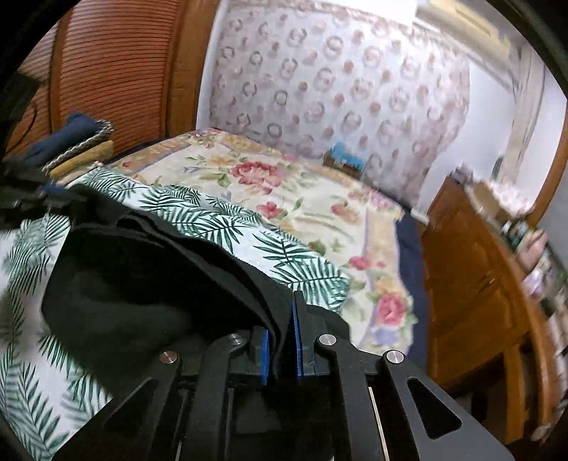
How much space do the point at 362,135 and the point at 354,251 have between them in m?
1.31

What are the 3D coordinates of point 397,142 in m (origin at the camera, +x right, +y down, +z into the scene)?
(0.930, -0.825, 1.496)

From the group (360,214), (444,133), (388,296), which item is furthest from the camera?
(444,133)

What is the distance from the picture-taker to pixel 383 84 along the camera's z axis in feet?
4.16

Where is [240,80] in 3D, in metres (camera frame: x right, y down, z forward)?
(-0.384, -1.472, 1.583)

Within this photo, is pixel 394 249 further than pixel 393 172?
No

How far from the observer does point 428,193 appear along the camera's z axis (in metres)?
1.63

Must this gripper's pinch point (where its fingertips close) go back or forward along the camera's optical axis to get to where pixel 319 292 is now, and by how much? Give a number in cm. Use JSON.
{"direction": "forward", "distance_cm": 12.5}

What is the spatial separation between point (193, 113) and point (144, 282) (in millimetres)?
2247

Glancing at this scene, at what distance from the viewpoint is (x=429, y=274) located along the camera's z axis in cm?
136.3

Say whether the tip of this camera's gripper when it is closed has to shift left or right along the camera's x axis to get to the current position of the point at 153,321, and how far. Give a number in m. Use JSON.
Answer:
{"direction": "left", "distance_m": 0.091}

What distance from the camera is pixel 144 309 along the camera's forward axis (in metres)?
0.13

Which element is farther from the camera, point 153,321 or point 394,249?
point 394,249

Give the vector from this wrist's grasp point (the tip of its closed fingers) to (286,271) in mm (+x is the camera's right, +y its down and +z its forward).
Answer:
(3, -3, 138)

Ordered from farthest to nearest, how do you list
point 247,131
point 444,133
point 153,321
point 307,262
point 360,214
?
point 247,131 → point 444,133 → point 360,214 → point 307,262 → point 153,321

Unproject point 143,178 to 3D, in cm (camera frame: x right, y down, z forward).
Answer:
(-56.3, -26.2, 74.2)

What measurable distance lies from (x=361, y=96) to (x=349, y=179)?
2.819 ft

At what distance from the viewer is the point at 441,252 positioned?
1.30 meters

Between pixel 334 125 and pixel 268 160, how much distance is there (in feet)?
2.91

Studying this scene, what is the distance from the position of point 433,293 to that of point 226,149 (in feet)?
5.18

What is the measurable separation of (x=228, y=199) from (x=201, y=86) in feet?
5.68

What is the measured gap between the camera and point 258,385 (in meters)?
0.07

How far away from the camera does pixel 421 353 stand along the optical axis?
500 mm

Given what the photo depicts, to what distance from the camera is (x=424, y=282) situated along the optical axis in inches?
28.76

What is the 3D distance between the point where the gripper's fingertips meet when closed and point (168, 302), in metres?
0.08

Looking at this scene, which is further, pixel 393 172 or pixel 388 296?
pixel 393 172

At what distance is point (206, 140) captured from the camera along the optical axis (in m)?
1.14
